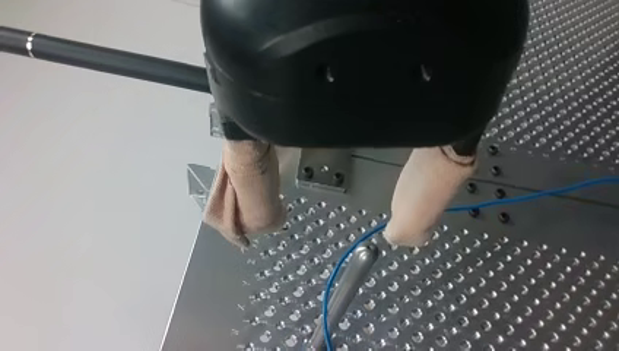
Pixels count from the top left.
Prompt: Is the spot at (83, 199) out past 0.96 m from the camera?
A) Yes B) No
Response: B)

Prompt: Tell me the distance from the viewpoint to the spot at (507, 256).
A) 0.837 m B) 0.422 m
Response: B)

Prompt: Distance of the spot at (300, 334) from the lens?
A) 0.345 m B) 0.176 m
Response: A)

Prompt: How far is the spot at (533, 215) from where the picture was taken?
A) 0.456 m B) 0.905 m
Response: A)

